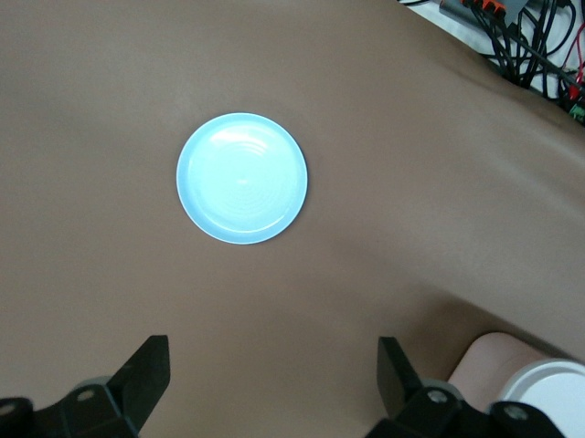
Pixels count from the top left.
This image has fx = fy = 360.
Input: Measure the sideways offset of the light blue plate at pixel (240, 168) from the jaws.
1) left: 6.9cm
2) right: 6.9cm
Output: 1
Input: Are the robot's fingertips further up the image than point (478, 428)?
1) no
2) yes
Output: 2
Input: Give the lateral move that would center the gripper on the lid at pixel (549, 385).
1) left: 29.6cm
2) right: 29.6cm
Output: 2
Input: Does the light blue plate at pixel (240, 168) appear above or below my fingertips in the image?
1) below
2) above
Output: 2
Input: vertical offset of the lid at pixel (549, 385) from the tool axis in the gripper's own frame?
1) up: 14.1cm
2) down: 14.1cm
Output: 2
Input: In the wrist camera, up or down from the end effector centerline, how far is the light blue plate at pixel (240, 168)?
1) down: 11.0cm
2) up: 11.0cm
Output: 2
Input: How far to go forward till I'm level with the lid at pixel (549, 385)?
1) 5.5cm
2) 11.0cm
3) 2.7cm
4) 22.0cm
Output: 4
